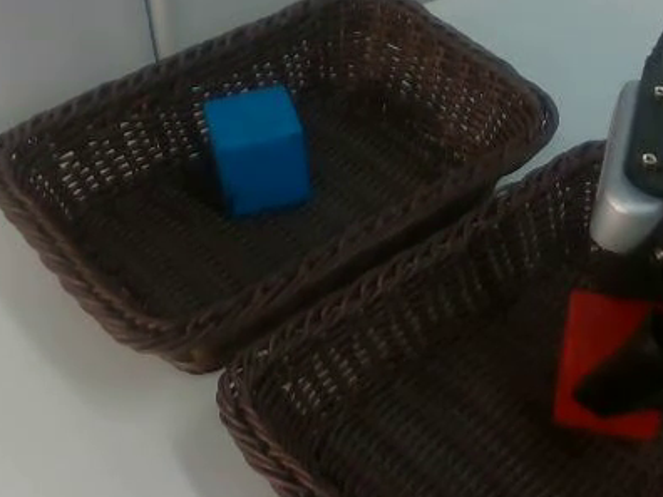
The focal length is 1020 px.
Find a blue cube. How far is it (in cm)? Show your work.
Location: (258, 149)
Edges: (247, 91), (271, 211)
Size in the image = √((271 − 247)² + (211 − 91)²) = 122 px
Actual size ≈ 7.0 cm
Depth = focal length × actual size / size in the image = 1020 × 7.0 / 122 = 58.5 cm
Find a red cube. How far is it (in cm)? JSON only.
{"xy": [583, 340], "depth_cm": 49.1}
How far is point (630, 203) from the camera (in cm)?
36.8
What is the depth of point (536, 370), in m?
0.541
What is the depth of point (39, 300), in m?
0.585
